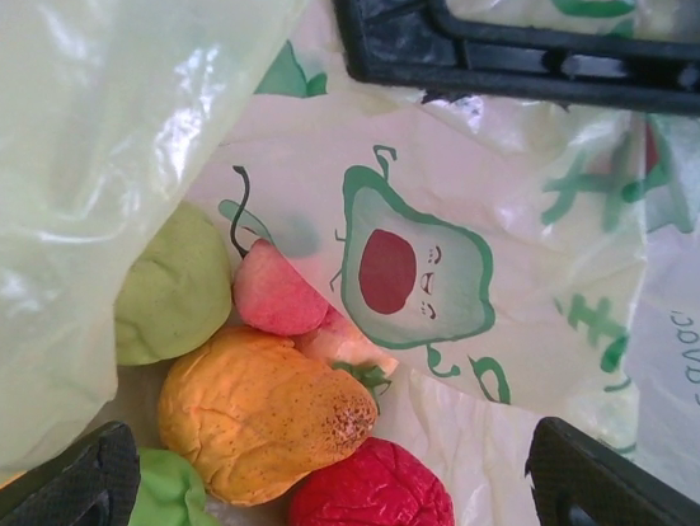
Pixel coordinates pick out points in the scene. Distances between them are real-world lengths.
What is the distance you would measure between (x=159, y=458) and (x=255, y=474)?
0.033 m

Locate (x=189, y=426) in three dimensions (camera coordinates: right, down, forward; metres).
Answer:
(-0.055, 0.056, 0.167)

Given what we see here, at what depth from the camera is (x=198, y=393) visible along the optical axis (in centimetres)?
17.0

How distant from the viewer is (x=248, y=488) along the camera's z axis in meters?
0.168

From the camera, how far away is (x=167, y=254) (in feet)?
0.587

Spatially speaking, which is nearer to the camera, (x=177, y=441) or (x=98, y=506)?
(x=98, y=506)

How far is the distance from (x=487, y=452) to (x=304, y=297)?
0.182 m

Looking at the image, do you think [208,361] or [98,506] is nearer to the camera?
[98,506]

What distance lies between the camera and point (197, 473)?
0.163 meters

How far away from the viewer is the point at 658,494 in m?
0.067

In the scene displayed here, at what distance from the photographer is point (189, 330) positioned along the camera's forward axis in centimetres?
18.0

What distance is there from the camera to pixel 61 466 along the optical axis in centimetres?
7.3

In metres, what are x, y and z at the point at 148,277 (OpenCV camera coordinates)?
(-0.072, 0.005, 0.173)

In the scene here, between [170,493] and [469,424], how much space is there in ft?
0.660

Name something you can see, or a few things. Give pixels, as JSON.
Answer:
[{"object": "bag", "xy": [52, 161]}]

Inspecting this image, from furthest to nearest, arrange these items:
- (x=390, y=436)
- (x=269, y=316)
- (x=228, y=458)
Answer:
(x=390, y=436), (x=269, y=316), (x=228, y=458)

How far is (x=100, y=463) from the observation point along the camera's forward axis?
0.081 m

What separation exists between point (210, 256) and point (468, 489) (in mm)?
208
